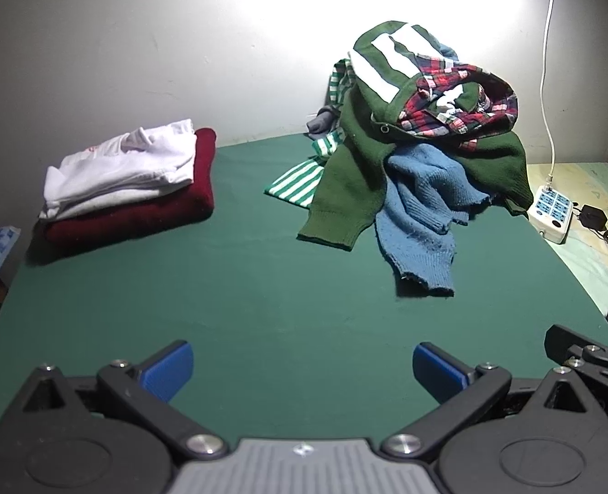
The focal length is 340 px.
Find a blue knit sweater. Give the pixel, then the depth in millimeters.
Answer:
(419, 215), 389 millimeters

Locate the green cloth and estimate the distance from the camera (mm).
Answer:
[250,278], 365 mm

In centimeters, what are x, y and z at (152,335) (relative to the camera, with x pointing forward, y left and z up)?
(31.4, 15.4, -8.8)

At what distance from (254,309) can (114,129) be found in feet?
1.50

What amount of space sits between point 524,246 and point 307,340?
308 mm

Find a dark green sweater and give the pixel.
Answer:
(351, 164)

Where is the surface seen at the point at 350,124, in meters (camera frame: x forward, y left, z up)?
(0.460, -0.066, 0.175)

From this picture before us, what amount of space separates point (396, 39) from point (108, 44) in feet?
1.56

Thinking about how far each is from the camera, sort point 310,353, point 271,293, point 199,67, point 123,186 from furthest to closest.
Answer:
point 199,67 > point 123,186 > point 271,293 > point 310,353

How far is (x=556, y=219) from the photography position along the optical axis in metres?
0.56

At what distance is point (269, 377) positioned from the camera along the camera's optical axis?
10.92 inches

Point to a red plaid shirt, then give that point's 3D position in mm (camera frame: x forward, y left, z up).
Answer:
(499, 115), at (409, -281, 195)

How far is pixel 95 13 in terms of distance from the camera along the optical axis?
382mm

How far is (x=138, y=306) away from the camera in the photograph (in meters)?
0.34

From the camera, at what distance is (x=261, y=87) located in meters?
0.56

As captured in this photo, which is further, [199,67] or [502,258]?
[199,67]

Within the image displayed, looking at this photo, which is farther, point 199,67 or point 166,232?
point 199,67

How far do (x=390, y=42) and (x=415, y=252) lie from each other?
333 millimetres

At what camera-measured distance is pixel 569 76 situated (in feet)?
2.06

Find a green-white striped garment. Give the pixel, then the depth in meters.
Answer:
[296,183], 0.494 meters

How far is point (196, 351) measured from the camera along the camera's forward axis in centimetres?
29.9

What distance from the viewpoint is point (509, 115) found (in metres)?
0.41
